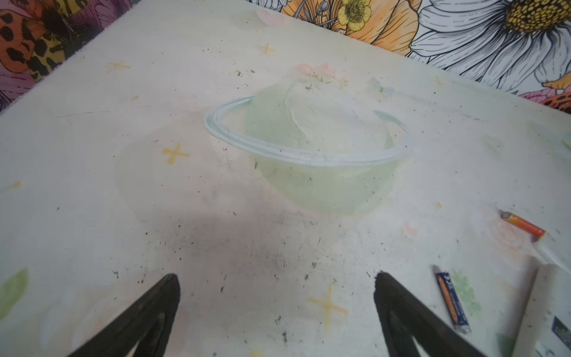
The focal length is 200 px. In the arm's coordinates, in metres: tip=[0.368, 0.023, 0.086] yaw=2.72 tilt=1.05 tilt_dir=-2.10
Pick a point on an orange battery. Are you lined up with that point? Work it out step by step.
Orange battery: at (510, 217)
Spot straight below the gripper: (258, 296)
Error right in the image ~ 0.295 m
Error up in the image ~ 0.076 m
Image right, in the arm's axes = (cos(yaw), sin(yaw)) = (cos(2.72), sin(2.72)) = (-0.912, 0.409)
Image up, in the arm's axes = (-sin(yaw), cos(yaw)) = (-0.409, -0.912)
Move = error right * image right + error up * image up = 0.295 * (-0.912, 0.409) + 0.076 * (-0.409, -0.912) = (-0.300, 0.051) m
New position = tip + move = (0.368, 0.023) + (-0.300, 0.051) = (0.068, 0.074) m
Length of the move = sqrt((-0.300)**2 + 0.051**2) = 0.304 m
Lined up (within 0.02 m)? 0.304 >= 0.02, so no
